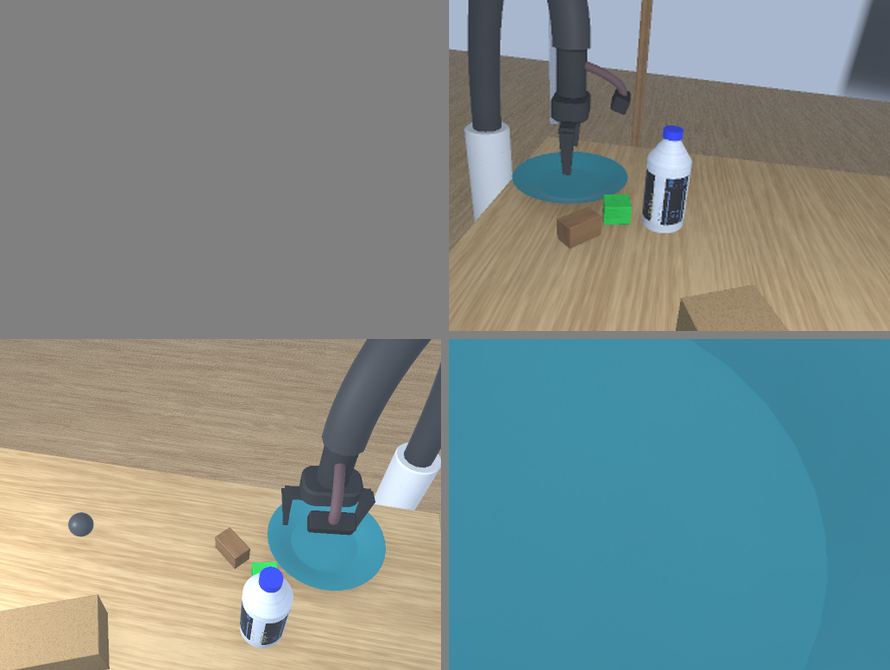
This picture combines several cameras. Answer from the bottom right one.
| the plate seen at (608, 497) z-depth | 16.6cm |
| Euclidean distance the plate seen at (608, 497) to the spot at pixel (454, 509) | 3.1cm |
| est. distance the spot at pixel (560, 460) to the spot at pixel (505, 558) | 2.4cm |
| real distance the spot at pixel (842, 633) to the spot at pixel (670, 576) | 3.7cm |
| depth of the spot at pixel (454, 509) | 16.8cm |
